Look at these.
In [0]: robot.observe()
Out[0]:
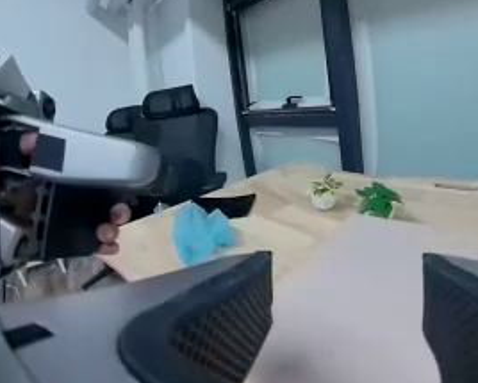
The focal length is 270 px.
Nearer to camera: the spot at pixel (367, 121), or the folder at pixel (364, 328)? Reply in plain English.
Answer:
It looks like the folder at pixel (364, 328) is nearer.
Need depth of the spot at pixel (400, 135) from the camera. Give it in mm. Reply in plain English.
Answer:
I'd say 989 mm.
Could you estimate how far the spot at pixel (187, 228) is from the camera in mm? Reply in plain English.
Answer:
Estimated at 617 mm.
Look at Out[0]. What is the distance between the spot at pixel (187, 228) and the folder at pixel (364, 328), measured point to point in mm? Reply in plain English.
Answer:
My estimate is 433 mm.
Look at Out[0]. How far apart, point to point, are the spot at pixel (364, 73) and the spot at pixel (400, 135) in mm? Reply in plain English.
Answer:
Estimated: 332 mm.
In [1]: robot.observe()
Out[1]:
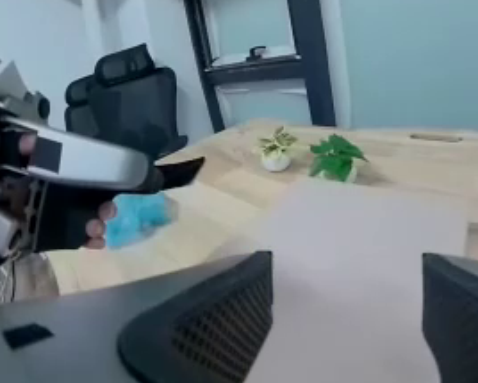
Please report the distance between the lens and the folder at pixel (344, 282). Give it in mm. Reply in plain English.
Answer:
Somewhere near 212 mm.
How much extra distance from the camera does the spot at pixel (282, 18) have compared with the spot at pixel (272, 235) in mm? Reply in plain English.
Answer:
The spot at pixel (282, 18) sits 752 mm further back.
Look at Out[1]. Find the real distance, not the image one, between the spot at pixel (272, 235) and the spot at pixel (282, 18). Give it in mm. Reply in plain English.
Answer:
1121 mm
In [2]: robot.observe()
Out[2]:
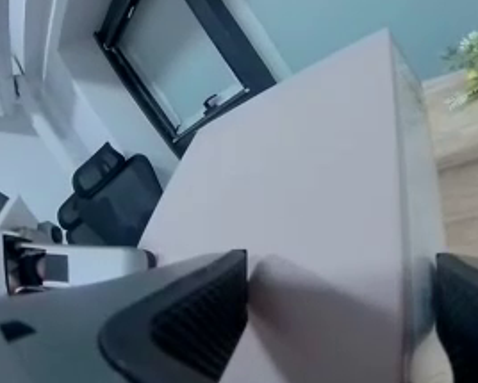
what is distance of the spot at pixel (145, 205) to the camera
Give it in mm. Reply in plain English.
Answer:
1512 mm or so.
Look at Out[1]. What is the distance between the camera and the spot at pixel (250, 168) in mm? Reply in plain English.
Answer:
Looks like 615 mm.
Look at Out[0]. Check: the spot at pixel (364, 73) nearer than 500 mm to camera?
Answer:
no
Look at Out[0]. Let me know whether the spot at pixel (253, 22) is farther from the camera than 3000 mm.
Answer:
no
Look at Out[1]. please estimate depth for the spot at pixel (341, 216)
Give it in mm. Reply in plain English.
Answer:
About 283 mm.
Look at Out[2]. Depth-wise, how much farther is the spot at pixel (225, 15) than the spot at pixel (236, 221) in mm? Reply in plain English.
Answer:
Close to 821 mm.
